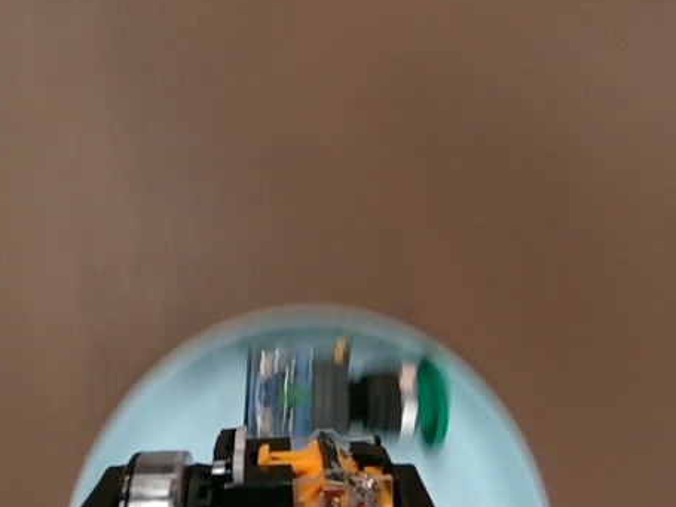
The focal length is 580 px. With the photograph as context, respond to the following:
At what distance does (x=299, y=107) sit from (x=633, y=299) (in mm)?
190

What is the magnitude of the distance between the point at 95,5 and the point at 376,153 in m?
0.165

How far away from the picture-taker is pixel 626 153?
0.317 m

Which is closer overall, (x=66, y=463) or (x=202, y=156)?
(x=66, y=463)

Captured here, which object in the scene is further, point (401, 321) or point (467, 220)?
point (467, 220)

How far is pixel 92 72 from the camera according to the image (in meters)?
0.280

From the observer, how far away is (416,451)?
0.784 feet

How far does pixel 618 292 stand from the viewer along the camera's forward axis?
0.948ft

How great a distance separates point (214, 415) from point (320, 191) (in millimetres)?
116

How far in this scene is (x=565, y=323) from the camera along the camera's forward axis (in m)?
0.279

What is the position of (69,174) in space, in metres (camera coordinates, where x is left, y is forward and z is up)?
(0.125, 0.261, 0.037)

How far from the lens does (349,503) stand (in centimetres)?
12.9

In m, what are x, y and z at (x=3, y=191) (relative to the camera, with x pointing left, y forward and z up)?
(0.153, 0.253, 0.029)

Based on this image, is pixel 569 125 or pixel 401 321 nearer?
pixel 401 321

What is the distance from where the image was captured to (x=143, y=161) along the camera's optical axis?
269mm

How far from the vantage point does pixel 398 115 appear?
302mm

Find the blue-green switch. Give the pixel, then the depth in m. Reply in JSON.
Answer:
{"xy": [333, 397], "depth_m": 0.220}

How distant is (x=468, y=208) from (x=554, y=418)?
105mm
